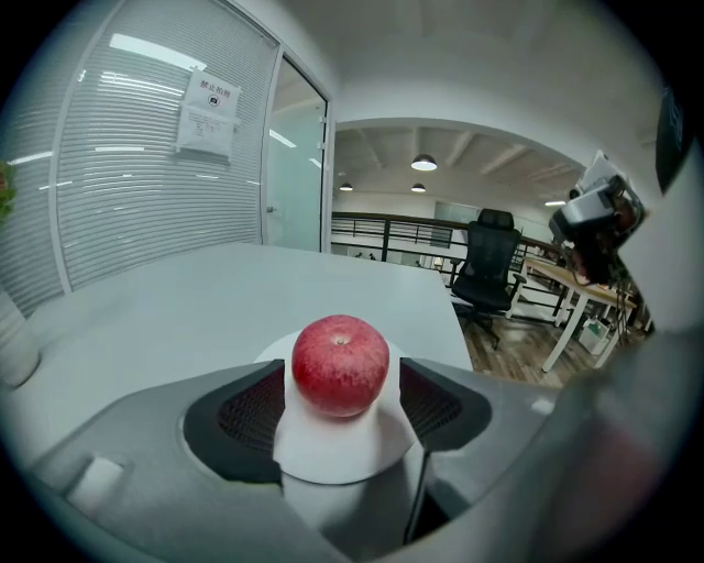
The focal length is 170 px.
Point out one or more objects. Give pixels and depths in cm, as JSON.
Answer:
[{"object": "apple", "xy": [339, 366], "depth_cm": 8.0}]

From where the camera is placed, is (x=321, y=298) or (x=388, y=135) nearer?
(x=321, y=298)

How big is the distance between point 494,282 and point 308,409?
1840 mm

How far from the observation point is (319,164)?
1717 mm

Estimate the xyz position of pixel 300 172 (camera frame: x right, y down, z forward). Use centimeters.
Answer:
(-51.2, -112.4, 152.4)

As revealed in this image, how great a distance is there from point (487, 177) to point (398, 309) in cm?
623.2

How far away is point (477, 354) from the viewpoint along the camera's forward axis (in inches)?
43.86

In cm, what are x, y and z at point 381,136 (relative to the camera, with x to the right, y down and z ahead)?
(80.9, -369.9, 348.7)

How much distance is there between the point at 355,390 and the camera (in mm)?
78

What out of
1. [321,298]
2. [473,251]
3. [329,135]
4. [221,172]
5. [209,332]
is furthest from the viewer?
[329,135]

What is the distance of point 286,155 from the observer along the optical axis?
1.293 meters

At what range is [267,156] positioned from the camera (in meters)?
0.937

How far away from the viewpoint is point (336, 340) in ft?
0.304

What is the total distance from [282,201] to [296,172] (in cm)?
36.7

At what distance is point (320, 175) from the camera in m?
1.770

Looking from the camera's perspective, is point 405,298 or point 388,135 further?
point 388,135

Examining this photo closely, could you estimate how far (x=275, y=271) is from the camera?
410 millimetres
